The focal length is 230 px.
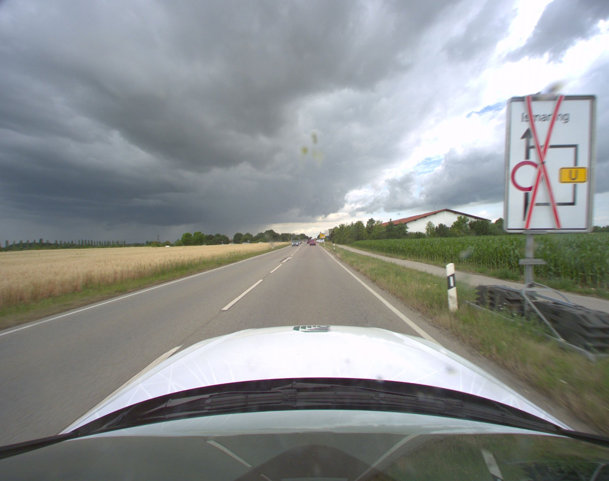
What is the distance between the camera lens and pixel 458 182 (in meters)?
3.96

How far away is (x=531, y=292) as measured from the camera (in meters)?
6.88

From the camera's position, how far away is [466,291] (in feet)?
17.0

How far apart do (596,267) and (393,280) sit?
6861mm

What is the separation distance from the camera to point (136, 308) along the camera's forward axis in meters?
5.58

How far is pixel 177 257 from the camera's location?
15110mm

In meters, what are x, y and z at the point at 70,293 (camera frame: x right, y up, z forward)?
(-7.55, -1.70, 7.21)

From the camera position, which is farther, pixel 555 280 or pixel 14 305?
pixel 555 280

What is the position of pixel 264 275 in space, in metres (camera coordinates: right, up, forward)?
(-2.02, -1.63, 10.44)

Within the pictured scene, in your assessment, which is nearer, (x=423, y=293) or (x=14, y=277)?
(x=423, y=293)

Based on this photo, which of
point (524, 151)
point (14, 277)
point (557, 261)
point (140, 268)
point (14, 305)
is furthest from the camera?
point (140, 268)

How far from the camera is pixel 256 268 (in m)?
13.5

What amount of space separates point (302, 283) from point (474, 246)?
11.0 m

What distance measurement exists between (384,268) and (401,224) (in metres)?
57.3

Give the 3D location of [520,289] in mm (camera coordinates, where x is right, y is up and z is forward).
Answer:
(6783, -1604, 7311)

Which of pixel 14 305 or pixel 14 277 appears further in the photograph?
pixel 14 277

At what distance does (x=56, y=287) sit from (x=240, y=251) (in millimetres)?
18697

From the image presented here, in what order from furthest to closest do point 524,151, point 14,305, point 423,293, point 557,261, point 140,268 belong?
point 140,268 > point 557,261 > point 14,305 > point 423,293 > point 524,151

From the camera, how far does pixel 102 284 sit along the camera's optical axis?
8.57 m

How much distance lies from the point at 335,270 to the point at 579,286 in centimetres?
841

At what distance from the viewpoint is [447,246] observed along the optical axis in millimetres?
15826

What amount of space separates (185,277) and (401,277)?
31.1ft

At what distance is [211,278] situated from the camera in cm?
1015
